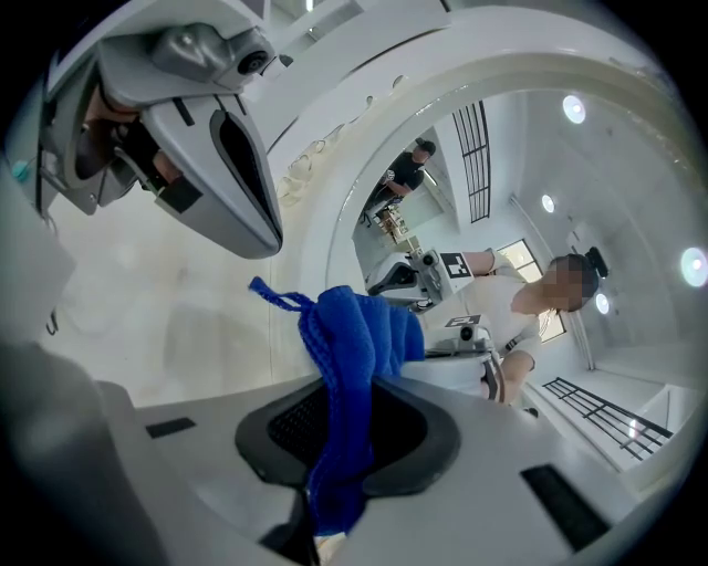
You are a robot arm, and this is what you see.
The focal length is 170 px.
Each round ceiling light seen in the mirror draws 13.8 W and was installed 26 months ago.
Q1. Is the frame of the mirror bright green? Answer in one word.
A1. No

Q2. Work out which of the surface at (x=487, y=266) and the cloth seen at (x=354, y=343) is closer to the camera.
A2. cloth seen at (x=354, y=343)

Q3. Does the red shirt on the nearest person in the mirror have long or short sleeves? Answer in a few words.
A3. The shirt is white, not red

Q4. Work out how much farther the surface at (x=471, y=189) lies from the camera than the surface at (x=388, y=156) does. Use metres. Just the number.
A4. 3.525

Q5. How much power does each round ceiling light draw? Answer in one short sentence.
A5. Each round ceiling light draws 13.8 W.

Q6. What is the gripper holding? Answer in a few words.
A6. A blue cloth

Q7. What's the depth of the surface at (x=211, y=181) in this frame? Use metres. Just the number.
A7. 0.050

Q8. The surface at (x=457, y=248) and the surface at (x=367, y=375): which of them is farther from the lens?
A8. surface at (x=457, y=248)

